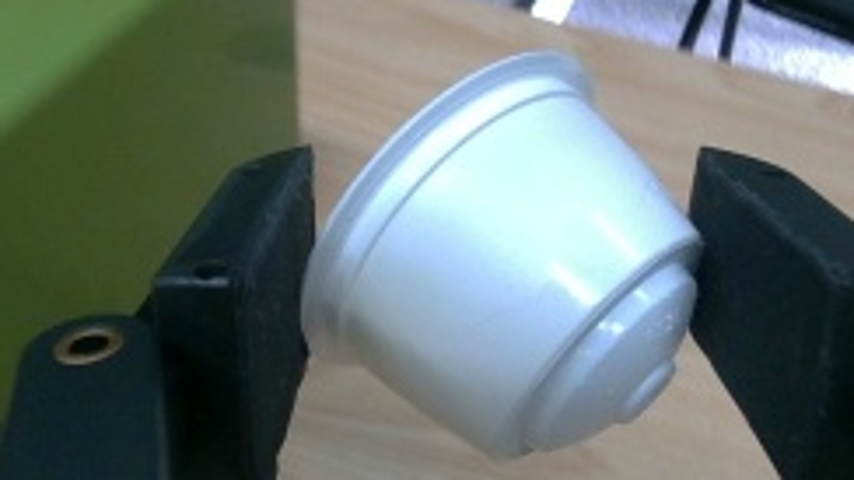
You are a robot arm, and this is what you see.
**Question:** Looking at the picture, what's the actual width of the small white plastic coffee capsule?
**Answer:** 3.8 centimeters

